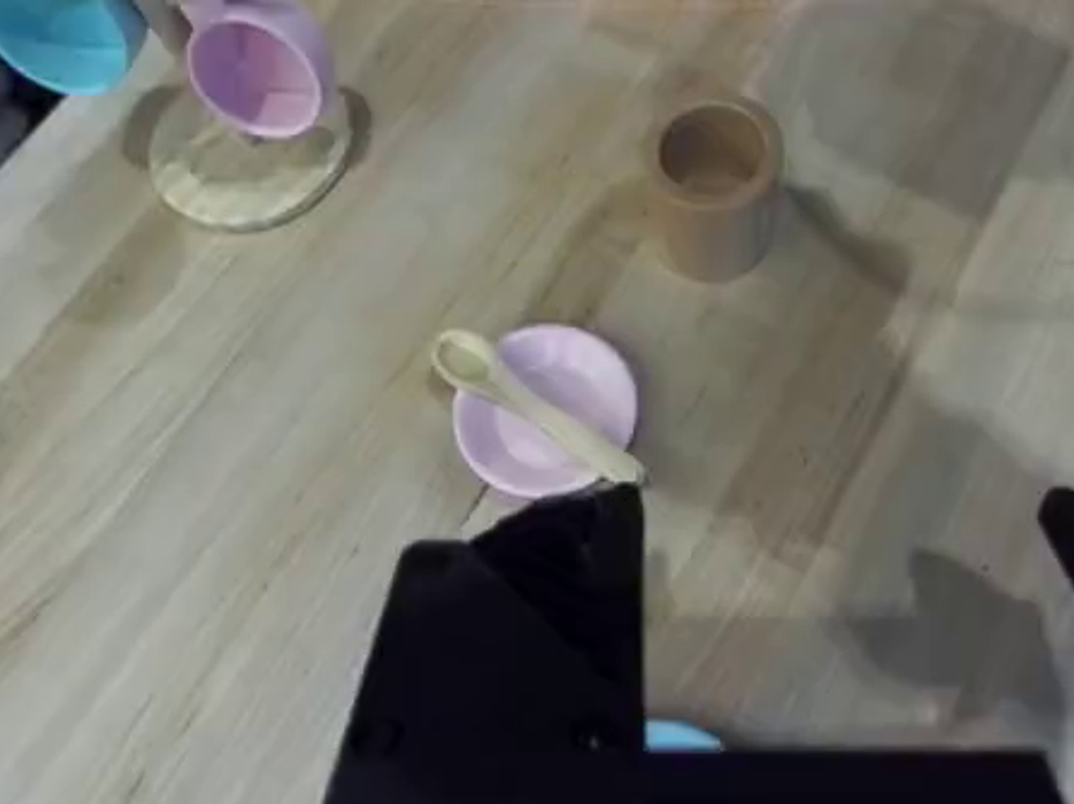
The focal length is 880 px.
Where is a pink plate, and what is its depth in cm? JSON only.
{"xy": [583, 376], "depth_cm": 38.4}
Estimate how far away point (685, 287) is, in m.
0.40
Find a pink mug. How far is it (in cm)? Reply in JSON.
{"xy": [256, 75], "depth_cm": 38.3}
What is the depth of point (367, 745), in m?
0.10
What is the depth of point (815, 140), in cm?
42.5
